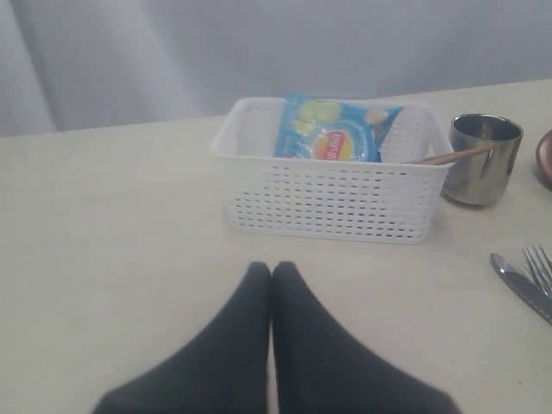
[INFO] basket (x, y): (327, 203)
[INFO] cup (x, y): (482, 159)
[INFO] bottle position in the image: No bottle in view
